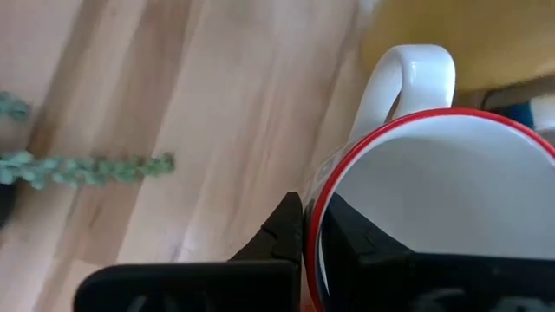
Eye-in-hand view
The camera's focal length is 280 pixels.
* **the surface at (540, 159) depth value:** 9cm
* **the surface at (264, 41) distance from lens:** 24cm
* **range delta the surface at (146, 56) minus the surface at (535, 189):** 12cm
* **the surface at (264, 41)–the surface at (146, 56) distance:** 10cm
* **viewer distance to the surface at (298, 172):** 23cm
* **real distance the surface at (540, 159) to the surface at (100, 289):** 12cm
